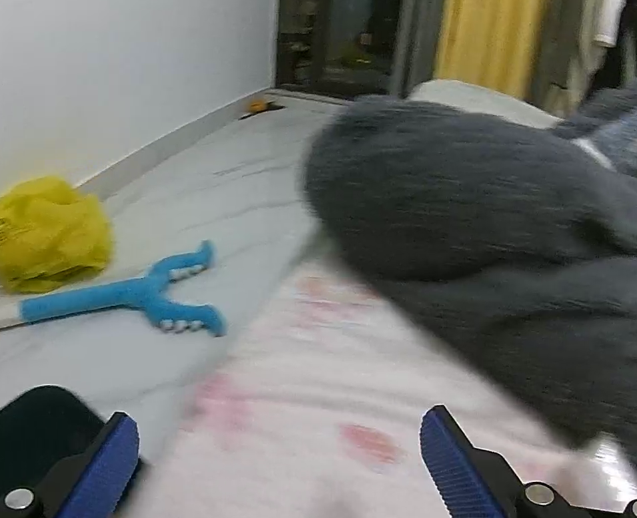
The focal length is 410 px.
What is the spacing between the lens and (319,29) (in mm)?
2025

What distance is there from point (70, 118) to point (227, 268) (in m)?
0.65

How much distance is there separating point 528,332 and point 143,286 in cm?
80.0

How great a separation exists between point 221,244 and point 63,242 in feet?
1.34

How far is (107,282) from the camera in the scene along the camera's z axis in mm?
889

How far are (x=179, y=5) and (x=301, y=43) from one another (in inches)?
41.02

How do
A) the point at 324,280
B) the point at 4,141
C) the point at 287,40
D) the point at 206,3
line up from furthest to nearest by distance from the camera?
the point at 287,40 → the point at 206,3 → the point at 4,141 → the point at 324,280

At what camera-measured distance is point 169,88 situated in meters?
1.38

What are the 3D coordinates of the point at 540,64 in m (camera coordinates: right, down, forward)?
(0.993, -0.876, 1.478)

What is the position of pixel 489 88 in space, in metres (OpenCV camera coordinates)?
(0.783, -0.783, 1.641)

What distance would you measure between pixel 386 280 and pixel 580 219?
4.88 inches

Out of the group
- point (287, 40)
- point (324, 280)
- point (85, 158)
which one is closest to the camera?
point (324, 280)

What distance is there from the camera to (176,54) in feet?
4.42

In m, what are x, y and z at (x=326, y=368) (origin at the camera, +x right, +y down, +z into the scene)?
(0.005, 0.055, 0.204)

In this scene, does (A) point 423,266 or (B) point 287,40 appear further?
(B) point 287,40

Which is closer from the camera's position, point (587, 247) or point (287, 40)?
point (587, 247)

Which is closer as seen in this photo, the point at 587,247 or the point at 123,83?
the point at 587,247

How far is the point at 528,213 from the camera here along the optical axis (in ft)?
0.64

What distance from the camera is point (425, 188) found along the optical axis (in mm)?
214

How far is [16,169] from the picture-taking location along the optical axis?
839 millimetres

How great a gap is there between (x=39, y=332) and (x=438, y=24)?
6.000 ft

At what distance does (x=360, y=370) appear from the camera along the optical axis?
204 mm

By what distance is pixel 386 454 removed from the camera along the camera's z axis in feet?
0.54
